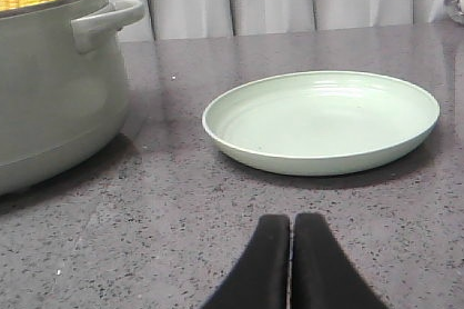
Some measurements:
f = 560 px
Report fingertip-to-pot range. around 31.5 cm
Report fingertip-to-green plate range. around 37.6 cm
